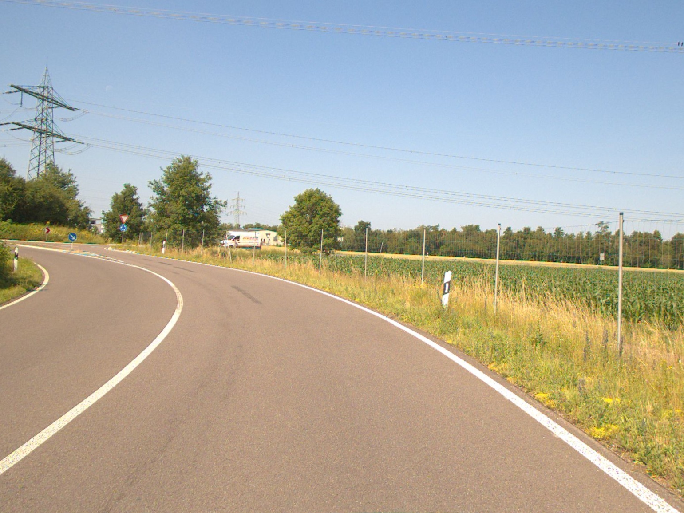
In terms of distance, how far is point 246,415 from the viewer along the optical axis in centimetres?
673

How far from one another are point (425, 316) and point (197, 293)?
9.45 meters

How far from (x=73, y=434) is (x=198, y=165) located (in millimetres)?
64924

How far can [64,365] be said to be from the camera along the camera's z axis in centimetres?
959

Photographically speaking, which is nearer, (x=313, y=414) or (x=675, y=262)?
(x=313, y=414)

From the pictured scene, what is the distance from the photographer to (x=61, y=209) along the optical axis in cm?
7922

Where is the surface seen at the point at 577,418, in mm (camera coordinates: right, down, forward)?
(2109, 1389, 6356)

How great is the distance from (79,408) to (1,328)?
25.9 ft

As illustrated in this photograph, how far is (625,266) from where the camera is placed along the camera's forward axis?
8.81 m

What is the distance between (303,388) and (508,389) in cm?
224

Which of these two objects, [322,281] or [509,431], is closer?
[509,431]

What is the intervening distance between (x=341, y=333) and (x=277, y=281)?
15.3 metres

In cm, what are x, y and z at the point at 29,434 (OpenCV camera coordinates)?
(-262, 142, 616)

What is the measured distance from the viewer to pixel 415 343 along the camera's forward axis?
11473mm

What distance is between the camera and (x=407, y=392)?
7704mm

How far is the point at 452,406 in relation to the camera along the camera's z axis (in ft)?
22.7

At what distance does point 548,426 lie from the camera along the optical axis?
6011mm

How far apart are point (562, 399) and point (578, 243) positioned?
4.04 meters

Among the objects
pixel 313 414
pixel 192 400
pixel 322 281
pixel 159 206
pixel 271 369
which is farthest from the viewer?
pixel 159 206

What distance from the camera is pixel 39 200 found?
7492 cm

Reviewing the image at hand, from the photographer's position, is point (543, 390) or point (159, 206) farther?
point (159, 206)

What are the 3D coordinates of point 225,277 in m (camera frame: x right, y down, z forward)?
(-4.90, 0.82, 30.37)

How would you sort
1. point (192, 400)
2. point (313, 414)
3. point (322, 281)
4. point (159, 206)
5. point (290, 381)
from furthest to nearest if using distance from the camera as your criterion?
point (159, 206), point (322, 281), point (290, 381), point (192, 400), point (313, 414)
